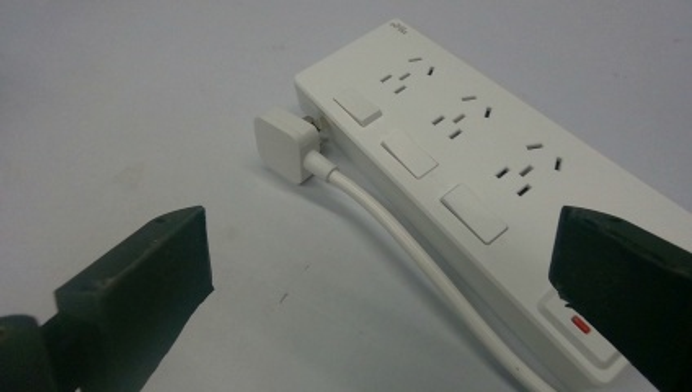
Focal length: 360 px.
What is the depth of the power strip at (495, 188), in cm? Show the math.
Physical size: about 8.8 cm
Endpoints: (435, 246), (559, 128)
Size in the image = sqrt((559 - 435)^2 + (246 - 128)^2) = 171 px
Depth = focal length * physical size / size in the image = 360 * 8.8 / 171 = 18.5 cm
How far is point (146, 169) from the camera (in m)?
0.23
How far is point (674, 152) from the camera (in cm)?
19.2
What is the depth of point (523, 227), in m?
0.15
